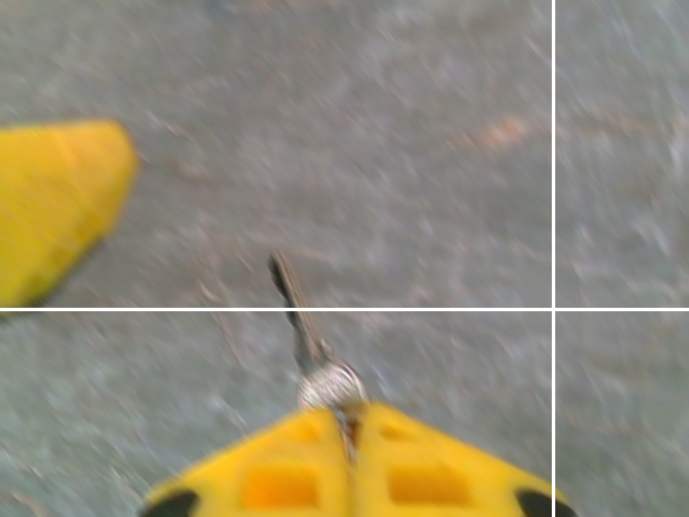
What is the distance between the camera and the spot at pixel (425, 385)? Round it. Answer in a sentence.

The spot at pixel (425, 385) appears at a camera distance of 19cm.

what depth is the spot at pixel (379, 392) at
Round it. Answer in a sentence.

The distance from the camera to the spot at pixel (379, 392) comes out to 20cm.

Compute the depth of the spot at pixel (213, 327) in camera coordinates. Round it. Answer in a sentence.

Measured from the camera, the spot at pixel (213, 327) is 24cm away.

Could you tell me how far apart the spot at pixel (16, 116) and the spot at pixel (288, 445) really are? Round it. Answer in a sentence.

A straight line from the spot at pixel (16, 116) to the spot at pixel (288, 445) would be 37cm long.

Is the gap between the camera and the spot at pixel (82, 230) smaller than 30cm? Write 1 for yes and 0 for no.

1

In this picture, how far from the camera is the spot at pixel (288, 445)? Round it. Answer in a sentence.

The camera sees the spot at pixel (288, 445) at a depth of 8cm.

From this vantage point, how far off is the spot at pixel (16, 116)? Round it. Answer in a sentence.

The range from the camera to the spot at pixel (16, 116) is 35cm.

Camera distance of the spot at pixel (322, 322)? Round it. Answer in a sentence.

In this image, the depth of the spot at pixel (322, 322) is roughly 22cm.

